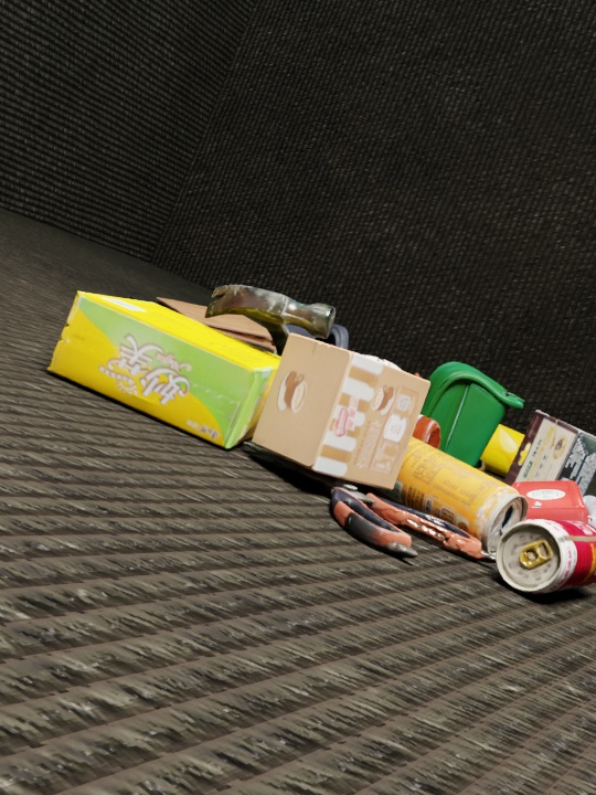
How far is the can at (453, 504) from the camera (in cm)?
83.5
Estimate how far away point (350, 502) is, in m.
0.75
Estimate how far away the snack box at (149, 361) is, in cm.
86.9
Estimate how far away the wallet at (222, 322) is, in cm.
111.3
